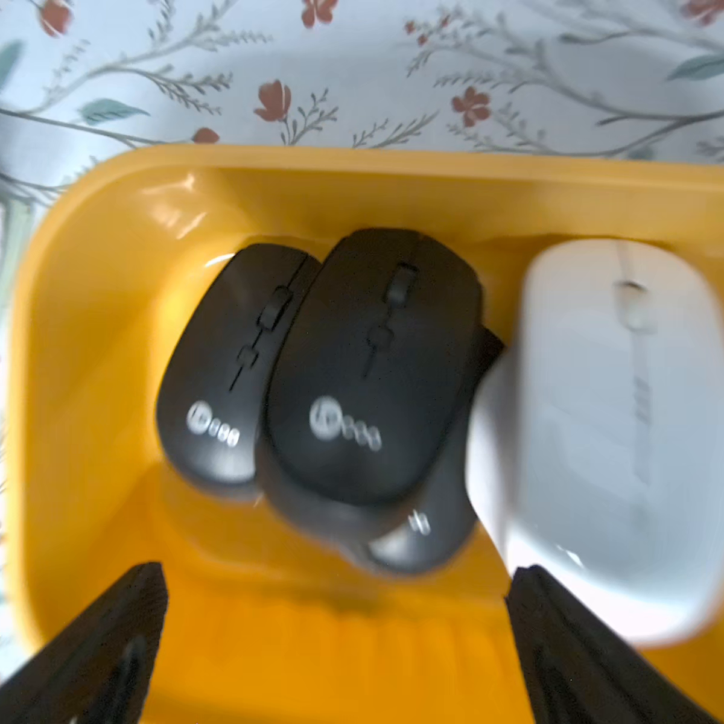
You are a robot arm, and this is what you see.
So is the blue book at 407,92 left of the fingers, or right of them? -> I can't answer that: there isn't a blue book in the photo.
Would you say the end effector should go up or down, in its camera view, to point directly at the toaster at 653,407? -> The camera can't see the toaster from here.
